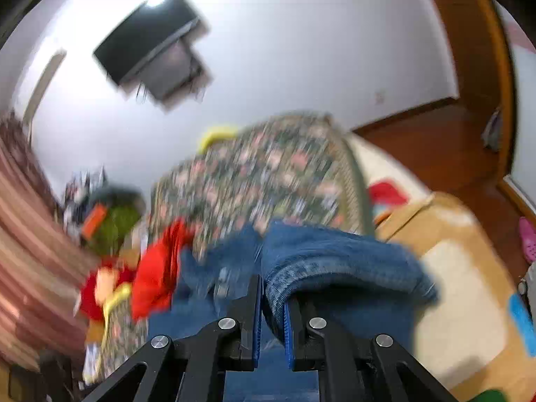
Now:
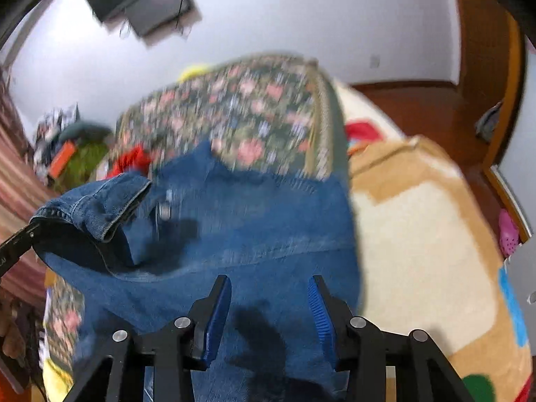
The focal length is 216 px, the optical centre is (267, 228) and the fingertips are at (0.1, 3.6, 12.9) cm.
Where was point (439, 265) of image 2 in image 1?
[456, 311]
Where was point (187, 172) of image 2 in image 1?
[239, 255]
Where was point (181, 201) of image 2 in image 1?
[236, 280]
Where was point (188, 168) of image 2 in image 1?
[239, 252]
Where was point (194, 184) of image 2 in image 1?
[246, 265]
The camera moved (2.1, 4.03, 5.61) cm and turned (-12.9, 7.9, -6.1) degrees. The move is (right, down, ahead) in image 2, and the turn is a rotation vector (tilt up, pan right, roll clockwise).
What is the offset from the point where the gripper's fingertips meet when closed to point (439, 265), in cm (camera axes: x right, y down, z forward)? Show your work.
In image 1: (456, 311)
Lens distortion: too large to triangulate
Depth ≈ 15.7 cm
Right of the camera ≈ 16.6 cm
Down from the camera ≈ 3.6 cm
From the fingertips = (right, down, depth) - fingertips = (16.6, 3.6, 15.7) - (0.1, 3.6, 12.9) = (16.5, 0.0, 2.8) cm
Is that point where the fingertips would close? no
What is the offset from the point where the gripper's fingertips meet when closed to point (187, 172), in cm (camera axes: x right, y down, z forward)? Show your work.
In image 1: (239, 255)
Lens distortion: too large to triangulate
Depth ≈ 31.0 cm
Right of the camera ≈ -12.4 cm
Down from the camera ≈ -8.8 cm
From the fingertips = (right, down, depth) - fingertips = (-12.4, -8.8, 31.0) - (0.1, 3.6, 12.9) = (-12.5, -12.4, 18.1) cm
Is that point where the fingertips would close? no
